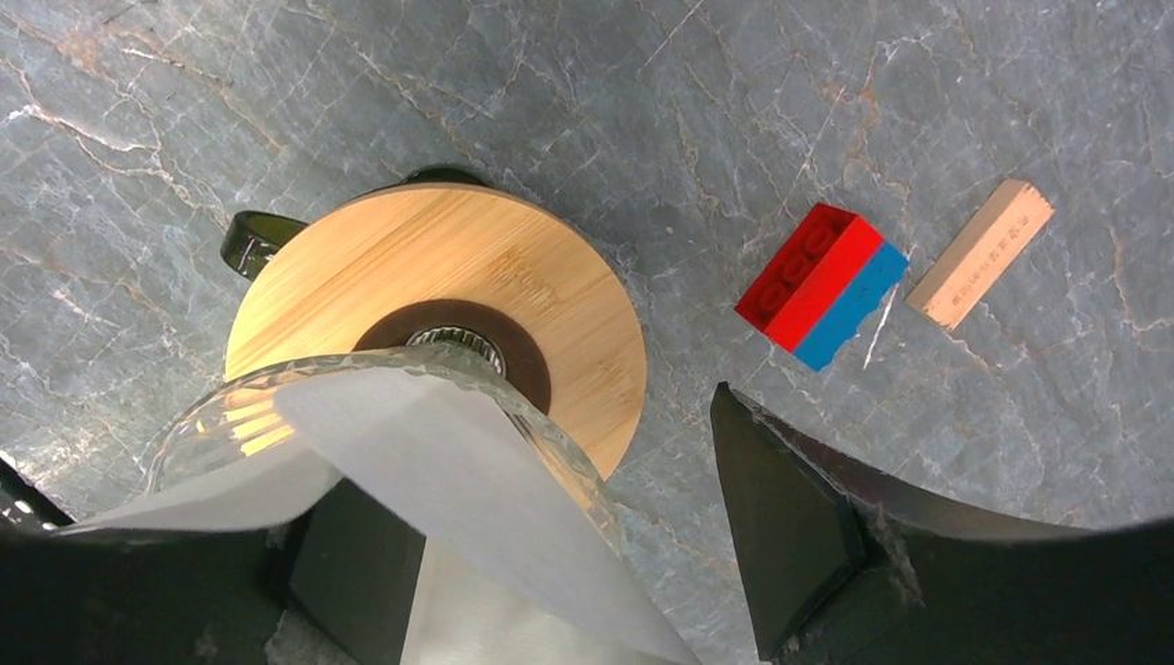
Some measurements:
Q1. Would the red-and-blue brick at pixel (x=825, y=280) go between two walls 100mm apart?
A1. Yes.

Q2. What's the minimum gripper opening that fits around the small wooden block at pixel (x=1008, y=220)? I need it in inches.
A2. 1.1in.

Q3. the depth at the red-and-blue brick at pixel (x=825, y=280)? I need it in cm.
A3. 25.8cm.

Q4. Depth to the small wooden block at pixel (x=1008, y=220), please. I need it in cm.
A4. 28.5cm.

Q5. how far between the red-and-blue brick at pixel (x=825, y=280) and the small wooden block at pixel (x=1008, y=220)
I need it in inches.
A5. 4.2in.

